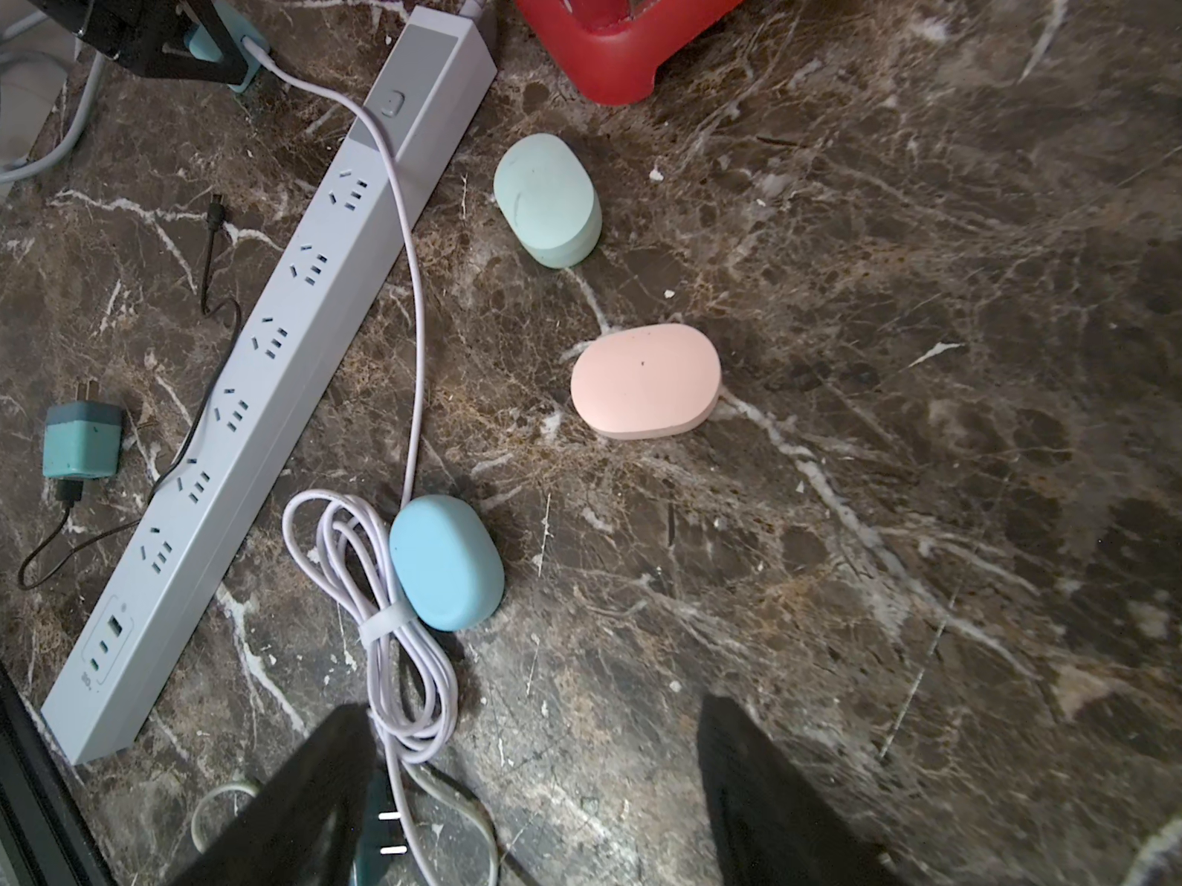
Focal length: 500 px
1. If a person carried the pale teal oval case at (x=443, y=549) to the teal charger adapter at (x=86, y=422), would they be moving it farther from the camera or closer to the camera?
Farther
2. How do I get the teal charger adapter at (x=86, y=422) to the location of the white power strip at (x=438, y=72)? Answer in camera directions: left/right, up/down, forward/back. No need to be exact.
Right: 247 mm, then up: 164 mm, then back: 74 mm
3. Reply with right or left: which side of the pale teal oval case at (x=443, y=549) is the teal charger adapter on in the image?
Left
4. Is the pale teal oval case at (x=443, y=549) too wide to fit between gripper fingers opened all the way to 30 mm? (yes/no)
Yes
5. Vertically in the image, from the pale teal oval case at (x=443, y=549) to the white power strip: up or down?
Up
